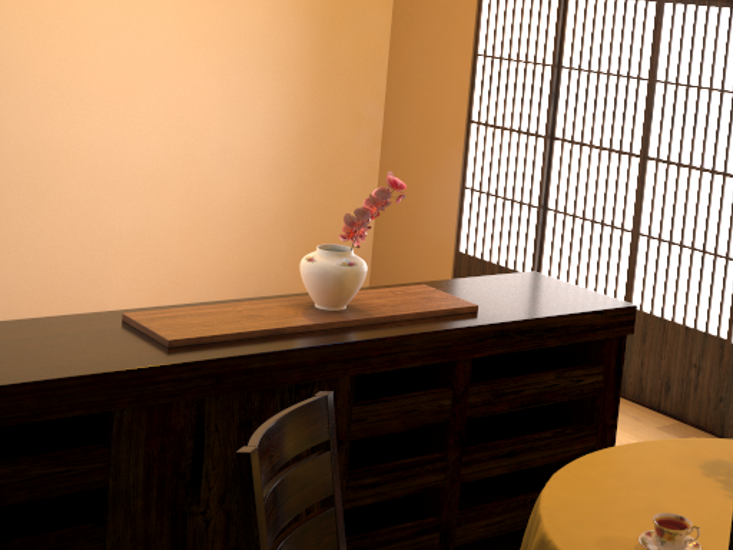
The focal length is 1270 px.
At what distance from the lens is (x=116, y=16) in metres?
6.66

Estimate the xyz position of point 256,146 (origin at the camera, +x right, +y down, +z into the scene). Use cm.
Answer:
(-63, -74, 732)

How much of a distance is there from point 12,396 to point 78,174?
158 inches

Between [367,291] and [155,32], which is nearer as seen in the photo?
[367,291]

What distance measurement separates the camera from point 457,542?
381cm

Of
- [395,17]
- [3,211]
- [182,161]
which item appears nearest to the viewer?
[3,211]

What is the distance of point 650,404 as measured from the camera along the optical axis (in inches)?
244

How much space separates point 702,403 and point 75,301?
3287 millimetres

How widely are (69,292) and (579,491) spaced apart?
4246 mm

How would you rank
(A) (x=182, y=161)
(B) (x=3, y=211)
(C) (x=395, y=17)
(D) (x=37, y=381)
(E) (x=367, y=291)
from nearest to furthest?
(D) (x=37, y=381) < (E) (x=367, y=291) < (B) (x=3, y=211) < (A) (x=182, y=161) < (C) (x=395, y=17)

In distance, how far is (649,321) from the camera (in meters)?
6.17

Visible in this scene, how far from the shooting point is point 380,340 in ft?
11.3

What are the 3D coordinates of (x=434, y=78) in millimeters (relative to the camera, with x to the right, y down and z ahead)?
(394, -1147, 7342)

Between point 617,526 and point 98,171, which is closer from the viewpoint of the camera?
point 617,526

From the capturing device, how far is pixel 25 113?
21.4ft

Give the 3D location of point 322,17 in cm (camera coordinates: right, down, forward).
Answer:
(-26, -150, 736)

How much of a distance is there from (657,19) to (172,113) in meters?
2.68

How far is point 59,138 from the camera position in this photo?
6647 millimetres

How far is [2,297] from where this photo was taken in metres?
6.69

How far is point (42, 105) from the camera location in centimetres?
656

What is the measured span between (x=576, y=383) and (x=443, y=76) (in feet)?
12.0

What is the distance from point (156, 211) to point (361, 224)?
143 inches

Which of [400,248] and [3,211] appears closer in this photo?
[3,211]
